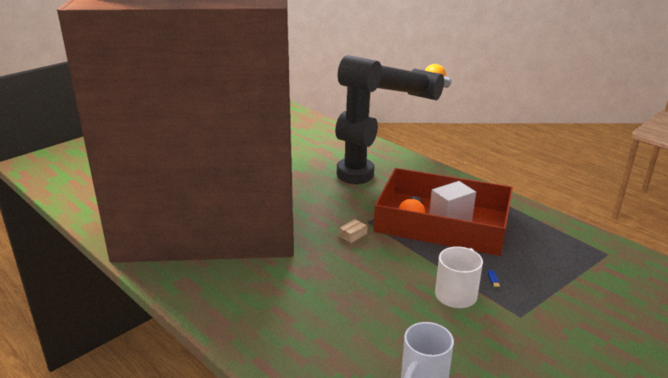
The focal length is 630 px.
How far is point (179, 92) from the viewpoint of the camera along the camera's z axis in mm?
1202

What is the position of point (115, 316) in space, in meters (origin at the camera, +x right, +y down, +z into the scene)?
(-0.803, 0.470, 2.299)

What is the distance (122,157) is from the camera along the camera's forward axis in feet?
4.14

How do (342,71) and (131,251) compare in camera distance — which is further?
(342,71)

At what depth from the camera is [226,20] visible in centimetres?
114.0

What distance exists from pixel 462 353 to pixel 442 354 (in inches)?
6.79

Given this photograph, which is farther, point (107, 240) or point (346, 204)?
point (346, 204)

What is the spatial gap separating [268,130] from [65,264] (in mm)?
1175

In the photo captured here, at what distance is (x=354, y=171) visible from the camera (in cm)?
169.6

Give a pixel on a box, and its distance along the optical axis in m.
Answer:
(453, 201), 1.447 m

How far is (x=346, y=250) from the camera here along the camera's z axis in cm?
143.7

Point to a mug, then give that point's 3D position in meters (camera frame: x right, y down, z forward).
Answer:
[455,282], at (0.240, 0.184, 1.235)

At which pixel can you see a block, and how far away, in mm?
(353,231), 1459 mm

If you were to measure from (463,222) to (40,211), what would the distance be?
41.62 inches

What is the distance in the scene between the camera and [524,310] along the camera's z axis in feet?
4.13

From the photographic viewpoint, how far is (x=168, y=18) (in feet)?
3.71

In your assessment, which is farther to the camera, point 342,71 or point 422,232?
point 342,71

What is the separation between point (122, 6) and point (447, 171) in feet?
3.25

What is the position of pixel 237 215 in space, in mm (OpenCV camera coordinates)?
(-208, 57, 1348)

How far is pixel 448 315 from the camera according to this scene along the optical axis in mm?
1246
